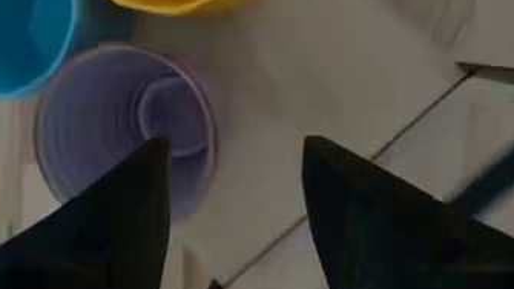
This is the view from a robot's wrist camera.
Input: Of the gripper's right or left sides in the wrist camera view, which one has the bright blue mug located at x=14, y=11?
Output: left
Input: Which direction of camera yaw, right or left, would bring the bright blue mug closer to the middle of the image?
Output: left
